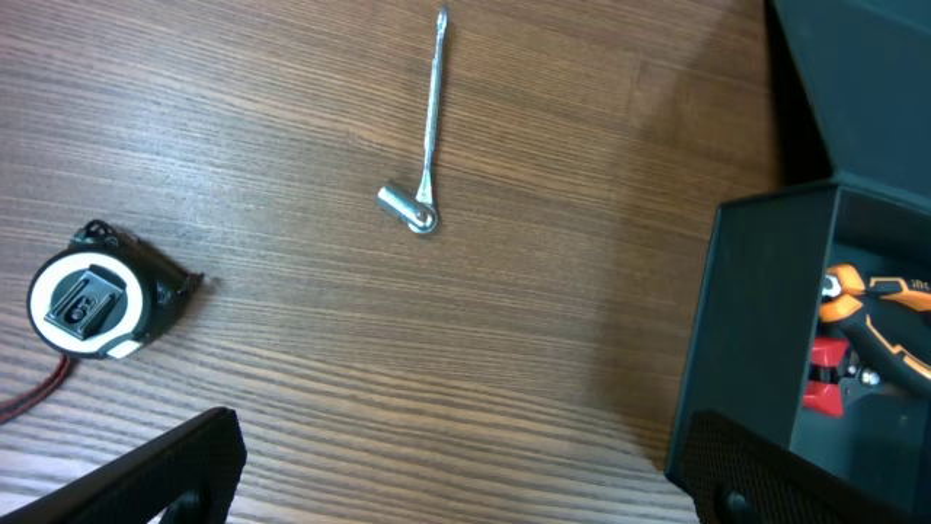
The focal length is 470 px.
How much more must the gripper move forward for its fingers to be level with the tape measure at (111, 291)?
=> 11.4 cm
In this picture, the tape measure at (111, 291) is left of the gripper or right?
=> left
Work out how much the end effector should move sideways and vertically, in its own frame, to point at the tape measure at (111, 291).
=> 16.1 cm to the left, then 3.3 cm down
